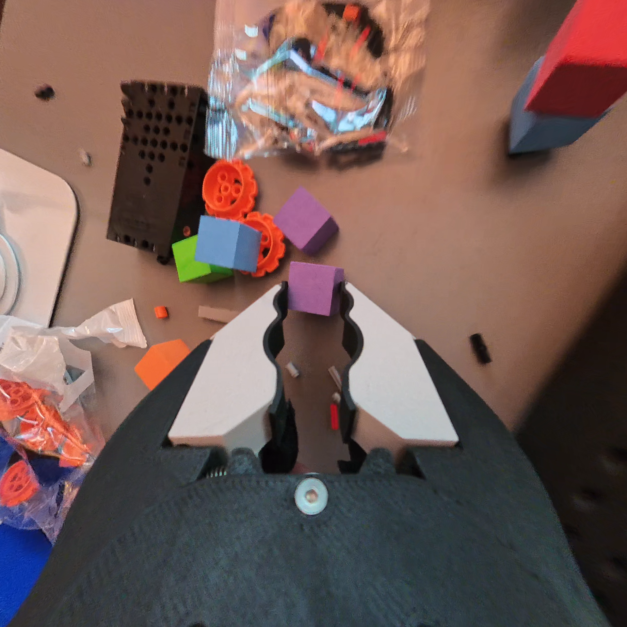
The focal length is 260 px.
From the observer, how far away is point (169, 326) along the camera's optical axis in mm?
205

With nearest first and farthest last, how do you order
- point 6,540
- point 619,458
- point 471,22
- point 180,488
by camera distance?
point 180,488, point 619,458, point 471,22, point 6,540

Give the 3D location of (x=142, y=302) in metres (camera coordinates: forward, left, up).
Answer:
(0.211, 0.137, 0.009)

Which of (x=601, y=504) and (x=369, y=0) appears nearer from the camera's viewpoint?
(x=601, y=504)

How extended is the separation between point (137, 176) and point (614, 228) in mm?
271

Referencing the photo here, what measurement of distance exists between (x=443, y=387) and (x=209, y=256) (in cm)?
12.9

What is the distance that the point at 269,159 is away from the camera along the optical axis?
0.571ft

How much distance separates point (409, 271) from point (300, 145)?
0.310 ft

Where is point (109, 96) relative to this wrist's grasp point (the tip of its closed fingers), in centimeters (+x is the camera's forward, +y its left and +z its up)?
(5.6, 16.1, 15.6)

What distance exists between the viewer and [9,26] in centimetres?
23.3

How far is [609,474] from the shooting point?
0.12 meters

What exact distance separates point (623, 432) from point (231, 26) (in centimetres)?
29.9

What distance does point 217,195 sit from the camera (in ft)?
0.57

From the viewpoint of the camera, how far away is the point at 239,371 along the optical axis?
3.17 inches

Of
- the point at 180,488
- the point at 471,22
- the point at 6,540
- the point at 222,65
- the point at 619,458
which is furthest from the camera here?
the point at 6,540

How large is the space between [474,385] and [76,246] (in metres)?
0.32

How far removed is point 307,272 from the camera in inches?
5.40

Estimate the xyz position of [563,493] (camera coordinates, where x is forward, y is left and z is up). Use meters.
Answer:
(0.122, -0.116, -0.083)

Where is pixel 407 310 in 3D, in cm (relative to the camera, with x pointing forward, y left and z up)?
(15.6, -5.6, 0.2)

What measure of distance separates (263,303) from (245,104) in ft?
0.41

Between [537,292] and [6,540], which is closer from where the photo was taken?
[537,292]

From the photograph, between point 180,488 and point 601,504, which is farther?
point 601,504

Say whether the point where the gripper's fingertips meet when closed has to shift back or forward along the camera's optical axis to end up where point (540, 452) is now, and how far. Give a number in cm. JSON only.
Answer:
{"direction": "back", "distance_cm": 2.4}

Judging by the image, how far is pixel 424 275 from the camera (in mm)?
153

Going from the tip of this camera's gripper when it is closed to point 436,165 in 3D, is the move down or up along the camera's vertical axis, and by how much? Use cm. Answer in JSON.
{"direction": "up", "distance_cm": 6.7}

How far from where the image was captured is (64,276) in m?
0.23

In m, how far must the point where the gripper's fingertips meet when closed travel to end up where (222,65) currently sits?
0.15
